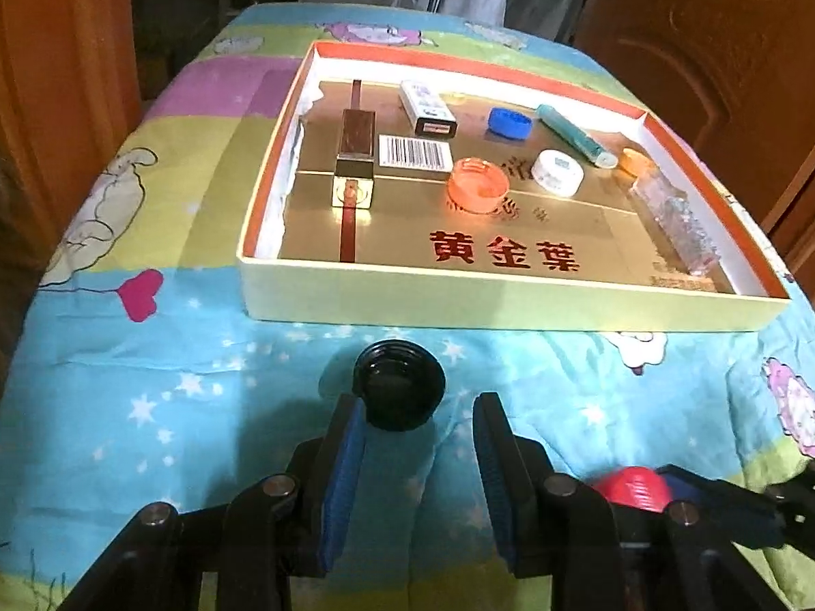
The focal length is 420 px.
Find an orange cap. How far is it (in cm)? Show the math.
Position in the image: (477, 183)
Opposite edges: (450, 175), (503, 197)
Size in pixels = √((503 − 450)² + (197 − 175)²) = 57 px
True size ≈ 2.9 cm
Depth = focal length × true size / size in pixels = 420 × 2.9 / 57 = 21.4 cm
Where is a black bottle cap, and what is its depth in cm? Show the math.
Position in the image: (398, 384)
Opposite edges: (352, 379), (444, 392)
Size in pixels = √((444 − 352)² + (392 − 379)²) = 93 px
True size ≈ 3.0 cm
Depth = focal length × true size / size in pixels = 420 × 3.0 / 93 = 13.5 cm
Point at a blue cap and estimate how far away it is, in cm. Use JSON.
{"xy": [510, 122], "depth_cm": 25.6}
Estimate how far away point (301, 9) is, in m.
0.45
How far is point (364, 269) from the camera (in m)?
0.13
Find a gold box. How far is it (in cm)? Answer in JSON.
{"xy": [354, 158], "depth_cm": 18.6}
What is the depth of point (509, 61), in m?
0.42
